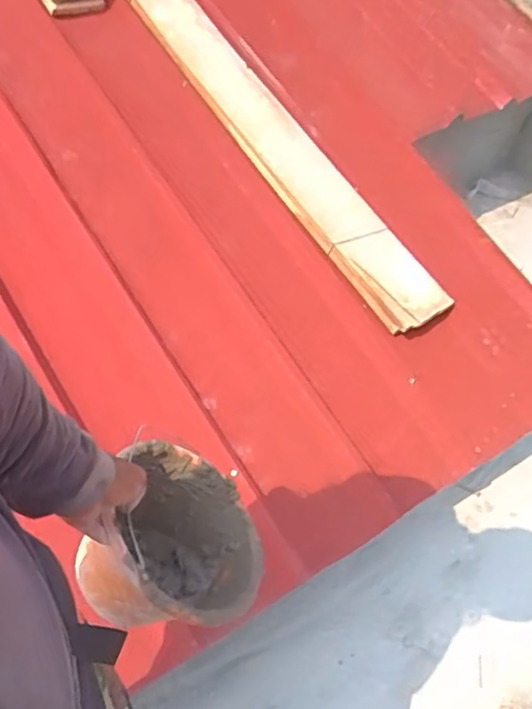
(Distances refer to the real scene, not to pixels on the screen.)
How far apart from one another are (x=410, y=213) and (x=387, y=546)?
0.86m

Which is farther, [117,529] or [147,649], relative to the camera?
[147,649]

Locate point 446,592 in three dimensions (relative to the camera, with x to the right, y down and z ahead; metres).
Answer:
(0.430, 0.575, 1.477)

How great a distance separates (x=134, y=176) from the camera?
5.331 feet

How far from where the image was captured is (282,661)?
4.195 feet

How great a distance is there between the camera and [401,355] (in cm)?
155.4

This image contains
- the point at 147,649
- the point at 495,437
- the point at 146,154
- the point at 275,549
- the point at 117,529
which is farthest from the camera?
the point at 146,154

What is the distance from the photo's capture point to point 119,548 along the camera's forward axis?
72.0 cm

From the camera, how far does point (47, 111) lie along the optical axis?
1740mm

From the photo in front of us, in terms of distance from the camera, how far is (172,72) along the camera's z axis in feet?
5.91

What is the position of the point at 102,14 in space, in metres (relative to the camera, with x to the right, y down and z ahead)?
(-0.471, -0.957, 1.859)

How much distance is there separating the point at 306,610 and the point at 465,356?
2.416 ft

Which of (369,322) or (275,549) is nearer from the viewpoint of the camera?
(275,549)

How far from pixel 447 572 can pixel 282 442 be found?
0.56 metres

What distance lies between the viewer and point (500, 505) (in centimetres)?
167.1

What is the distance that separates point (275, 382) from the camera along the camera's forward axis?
4.659ft

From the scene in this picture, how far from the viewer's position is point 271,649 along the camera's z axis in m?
1.29

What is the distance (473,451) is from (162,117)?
1.17 meters

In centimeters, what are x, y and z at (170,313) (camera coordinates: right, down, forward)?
(-23.1, -9.2, 149.9)

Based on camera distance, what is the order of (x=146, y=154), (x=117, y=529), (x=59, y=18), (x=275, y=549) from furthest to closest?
(x=59, y=18) → (x=146, y=154) → (x=275, y=549) → (x=117, y=529)

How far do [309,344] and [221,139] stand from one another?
0.64 meters

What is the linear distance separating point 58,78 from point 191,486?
134.2 cm
